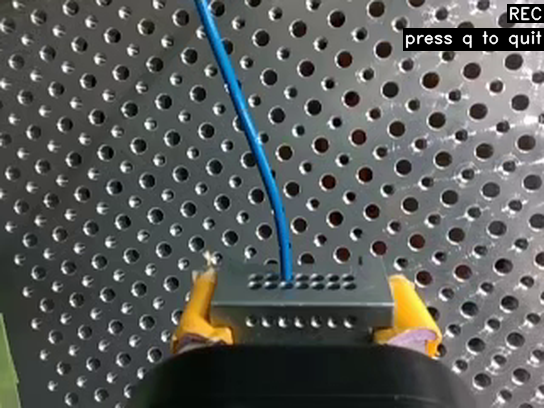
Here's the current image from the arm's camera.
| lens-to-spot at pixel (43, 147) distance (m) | 0.303 |
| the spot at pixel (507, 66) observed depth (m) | 0.252 |
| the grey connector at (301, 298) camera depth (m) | 0.111 |
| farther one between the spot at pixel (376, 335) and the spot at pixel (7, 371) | spot at pixel (7, 371) |
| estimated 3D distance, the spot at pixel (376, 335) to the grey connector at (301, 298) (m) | 0.019 |
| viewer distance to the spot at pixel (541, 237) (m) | 0.256 |
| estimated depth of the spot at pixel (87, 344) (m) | 0.312 |
